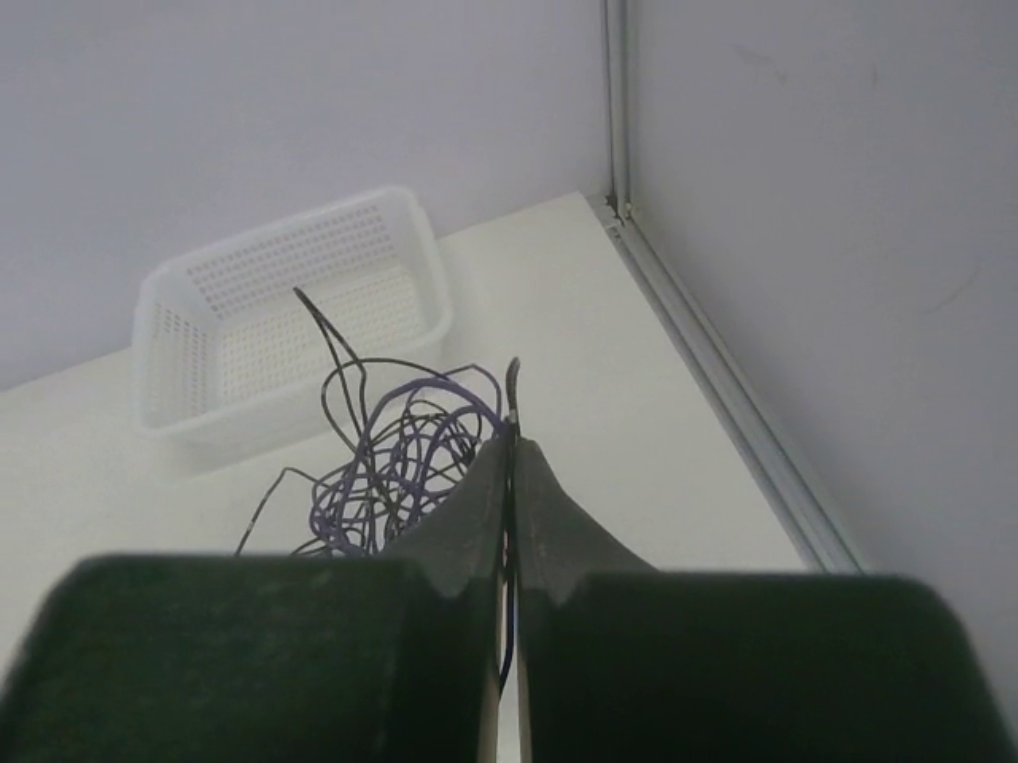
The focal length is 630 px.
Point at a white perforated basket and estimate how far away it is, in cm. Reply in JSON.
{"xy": [231, 356], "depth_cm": 81.4}
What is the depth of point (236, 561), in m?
0.035
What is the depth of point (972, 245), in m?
0.373
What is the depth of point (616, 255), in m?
0.840
